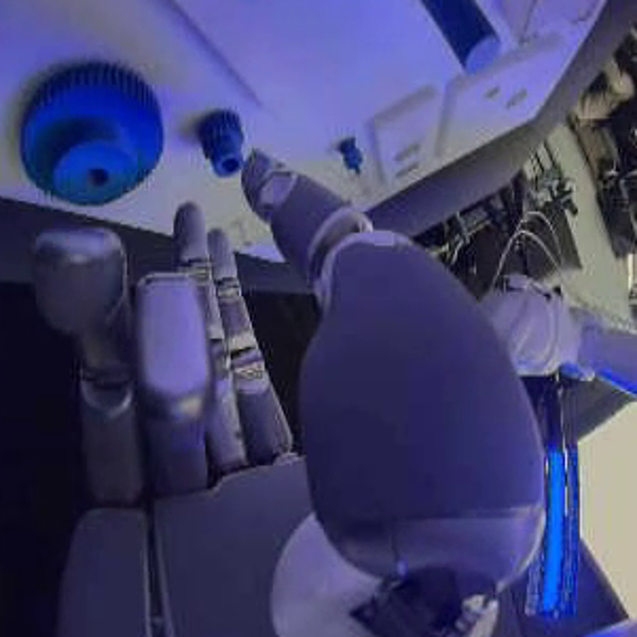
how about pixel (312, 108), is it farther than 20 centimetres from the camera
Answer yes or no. no
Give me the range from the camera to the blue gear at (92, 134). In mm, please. 72
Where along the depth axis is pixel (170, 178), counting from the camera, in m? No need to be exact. 0.14
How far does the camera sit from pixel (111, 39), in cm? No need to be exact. 6
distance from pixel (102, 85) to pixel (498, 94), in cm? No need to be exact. 27
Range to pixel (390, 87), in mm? 149
